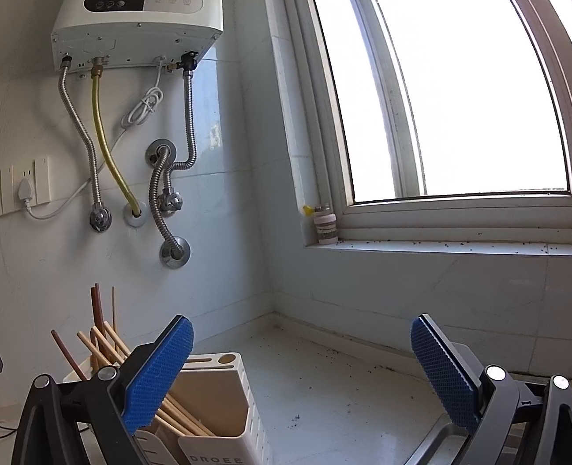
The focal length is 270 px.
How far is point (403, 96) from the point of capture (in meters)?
0.431

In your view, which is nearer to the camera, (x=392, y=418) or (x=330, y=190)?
(x=392, y=418)

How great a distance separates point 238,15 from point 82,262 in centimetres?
72.5

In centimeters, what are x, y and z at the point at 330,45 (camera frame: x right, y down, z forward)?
(9.4, -42.5, 50.2)

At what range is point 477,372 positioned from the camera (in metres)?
0.062

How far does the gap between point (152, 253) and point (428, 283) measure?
497 mm

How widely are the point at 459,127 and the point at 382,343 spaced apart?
16.13 inches

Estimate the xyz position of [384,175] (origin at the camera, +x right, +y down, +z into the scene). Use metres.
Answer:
(0.187, -0.110, 0.490)

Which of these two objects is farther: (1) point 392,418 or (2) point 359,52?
(2) point 359,52

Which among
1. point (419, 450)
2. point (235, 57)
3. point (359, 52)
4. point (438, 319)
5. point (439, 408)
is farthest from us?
point (235, 57)

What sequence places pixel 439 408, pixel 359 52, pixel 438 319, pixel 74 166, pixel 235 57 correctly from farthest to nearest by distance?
pixel 235 57
pixel 359 52
pixel 74 166
pixel 438 319
pixel 439 408

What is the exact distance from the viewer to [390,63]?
42.4 centimetres

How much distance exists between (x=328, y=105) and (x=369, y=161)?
14.7 cm

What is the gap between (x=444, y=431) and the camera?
9.05 inches

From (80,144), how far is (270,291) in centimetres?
55.9

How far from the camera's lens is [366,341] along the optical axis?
1.499 ft

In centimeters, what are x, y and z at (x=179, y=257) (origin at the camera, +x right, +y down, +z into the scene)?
(-21.2, 4.8, 51.1)

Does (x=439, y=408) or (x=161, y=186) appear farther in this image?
(x=161, y=186)

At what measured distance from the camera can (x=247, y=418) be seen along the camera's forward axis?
21.0 centimetres

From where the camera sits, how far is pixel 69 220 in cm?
39.0

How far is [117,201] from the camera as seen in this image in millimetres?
450

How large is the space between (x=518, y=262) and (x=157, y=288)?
61.2cm

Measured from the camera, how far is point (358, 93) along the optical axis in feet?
1.607
